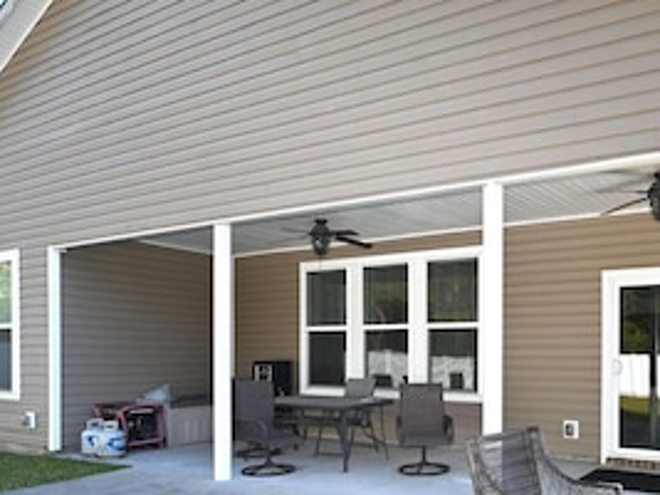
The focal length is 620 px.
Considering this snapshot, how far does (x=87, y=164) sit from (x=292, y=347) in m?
3.58

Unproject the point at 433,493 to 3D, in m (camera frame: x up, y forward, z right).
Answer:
(-2.35, 5.60, 0.99)

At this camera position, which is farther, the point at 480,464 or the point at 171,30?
the point at 171,30

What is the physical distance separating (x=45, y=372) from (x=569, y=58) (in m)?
7.69

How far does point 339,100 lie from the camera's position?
20.0 feet

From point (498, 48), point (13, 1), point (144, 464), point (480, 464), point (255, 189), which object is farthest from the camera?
point (13, 1)

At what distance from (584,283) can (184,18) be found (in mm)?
5335

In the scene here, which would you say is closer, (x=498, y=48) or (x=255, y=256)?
(x=498, y=48)

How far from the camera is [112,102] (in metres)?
8.55

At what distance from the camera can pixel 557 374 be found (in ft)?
23.0

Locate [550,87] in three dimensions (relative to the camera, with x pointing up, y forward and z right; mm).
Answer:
(1187, 4745, 1690)

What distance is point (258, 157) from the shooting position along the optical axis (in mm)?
6723

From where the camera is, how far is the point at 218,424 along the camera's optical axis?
271 inches

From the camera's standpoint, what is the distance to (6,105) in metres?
10.2

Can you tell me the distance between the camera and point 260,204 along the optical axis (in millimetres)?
6643

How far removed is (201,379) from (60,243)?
2.99 m

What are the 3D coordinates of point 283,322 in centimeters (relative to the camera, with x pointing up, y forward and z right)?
(-124, 1005, -65)

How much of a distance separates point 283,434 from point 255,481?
592mm

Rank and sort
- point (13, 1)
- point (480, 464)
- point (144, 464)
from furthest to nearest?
1. point (13, 1)
2. point (144, 464)
3. point (480, 464)

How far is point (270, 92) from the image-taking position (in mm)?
6728

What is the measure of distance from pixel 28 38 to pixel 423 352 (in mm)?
6654

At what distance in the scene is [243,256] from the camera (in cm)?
1063
